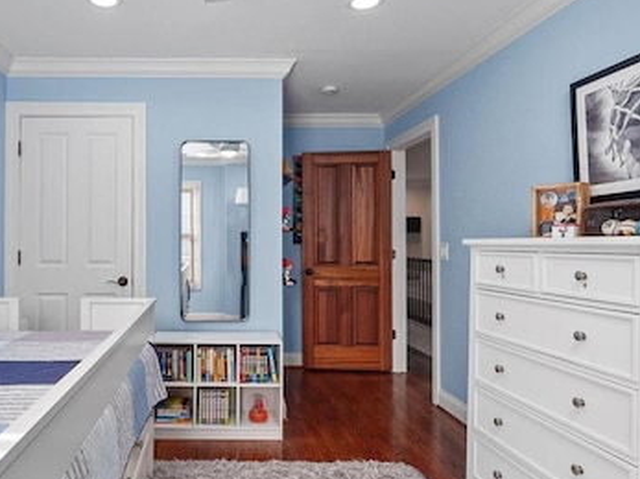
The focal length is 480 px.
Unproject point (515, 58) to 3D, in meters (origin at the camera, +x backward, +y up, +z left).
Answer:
(-2.85, 0.97, -0.99)

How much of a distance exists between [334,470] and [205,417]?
823 mm

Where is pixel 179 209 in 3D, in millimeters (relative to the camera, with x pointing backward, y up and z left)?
(-3012, 197, 915)

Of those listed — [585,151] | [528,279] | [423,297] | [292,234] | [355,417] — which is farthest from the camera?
[423,297]

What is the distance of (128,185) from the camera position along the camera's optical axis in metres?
2.93

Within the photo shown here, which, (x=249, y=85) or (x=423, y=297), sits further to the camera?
(x=423, y=297)

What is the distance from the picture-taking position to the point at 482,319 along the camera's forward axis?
7.30 ft

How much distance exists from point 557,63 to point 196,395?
253 centimetres

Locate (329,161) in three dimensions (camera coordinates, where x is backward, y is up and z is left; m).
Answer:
(-4.47, 0.71, -0.04)

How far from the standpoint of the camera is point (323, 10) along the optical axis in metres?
2.46

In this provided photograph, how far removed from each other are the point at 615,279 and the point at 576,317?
0.66ft

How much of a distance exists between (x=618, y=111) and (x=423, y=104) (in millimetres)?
1936

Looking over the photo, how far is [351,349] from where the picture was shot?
177 inches

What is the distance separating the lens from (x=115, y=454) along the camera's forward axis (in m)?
1.21

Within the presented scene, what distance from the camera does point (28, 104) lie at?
2.77 metres

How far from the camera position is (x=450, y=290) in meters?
3.61

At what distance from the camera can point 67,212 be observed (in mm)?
2856

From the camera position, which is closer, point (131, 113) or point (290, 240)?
point (131, 113)

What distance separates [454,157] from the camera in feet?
11.5

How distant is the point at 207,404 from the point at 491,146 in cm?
225

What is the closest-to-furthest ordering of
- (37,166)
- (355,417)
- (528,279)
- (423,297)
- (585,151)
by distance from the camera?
(528,279)
(585,151)
(37,166)
(355,417)
(423,297)

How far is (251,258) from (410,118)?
6.44ft

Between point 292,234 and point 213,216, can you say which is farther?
point 292,234
